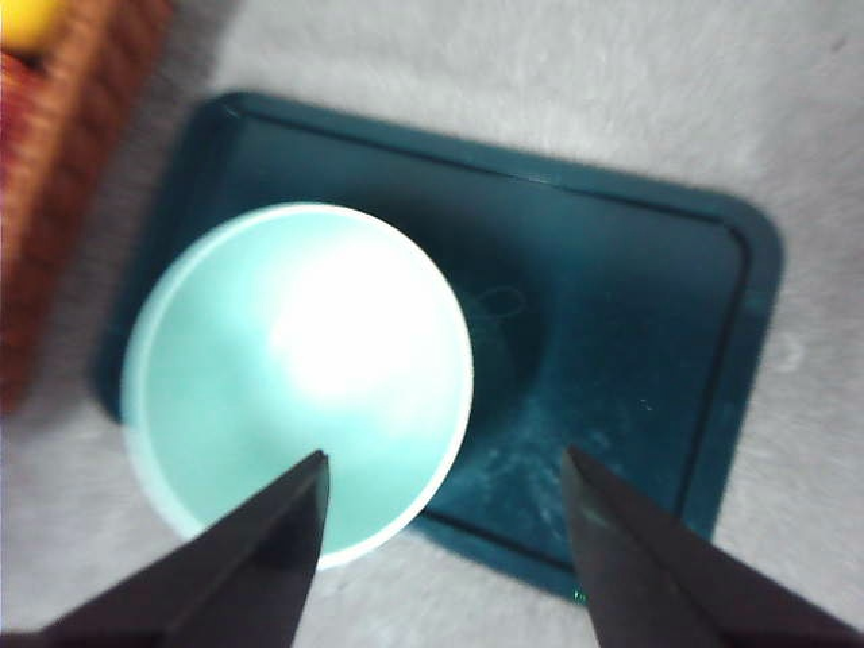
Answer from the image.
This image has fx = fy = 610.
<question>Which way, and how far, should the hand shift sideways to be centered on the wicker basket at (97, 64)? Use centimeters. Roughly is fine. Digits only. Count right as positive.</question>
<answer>-15</answer>
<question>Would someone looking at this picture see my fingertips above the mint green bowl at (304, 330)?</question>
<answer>Nope</answer>
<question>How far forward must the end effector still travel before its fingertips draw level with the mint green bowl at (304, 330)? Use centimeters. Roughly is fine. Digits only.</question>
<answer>14</answer>
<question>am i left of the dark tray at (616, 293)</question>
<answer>Yep</answer>
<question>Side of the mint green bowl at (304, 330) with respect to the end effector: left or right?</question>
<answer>left</answer>
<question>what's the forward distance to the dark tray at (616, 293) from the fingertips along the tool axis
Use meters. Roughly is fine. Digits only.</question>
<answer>0.13</answer>
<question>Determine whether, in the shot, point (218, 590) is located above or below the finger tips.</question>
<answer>Below</answer>
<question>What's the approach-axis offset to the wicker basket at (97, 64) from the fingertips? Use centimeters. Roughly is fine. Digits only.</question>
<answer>18</answer>
